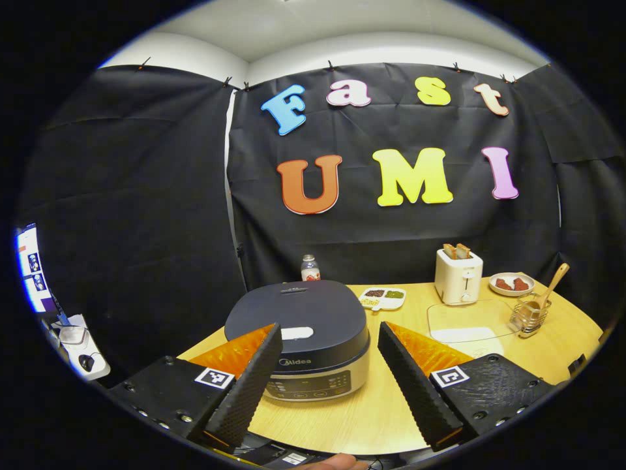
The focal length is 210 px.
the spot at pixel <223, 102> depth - 883 mm
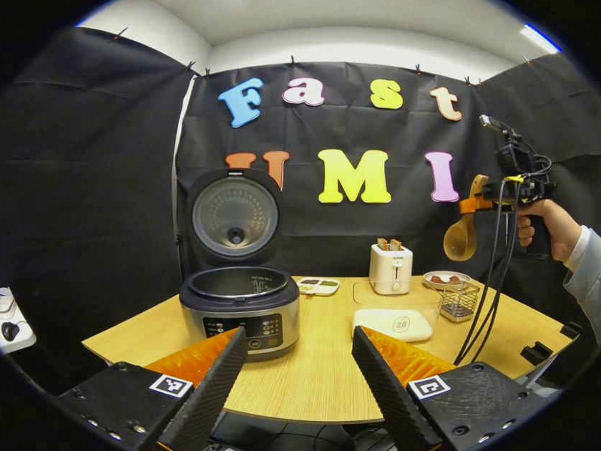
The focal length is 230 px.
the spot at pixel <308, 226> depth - 991 mm
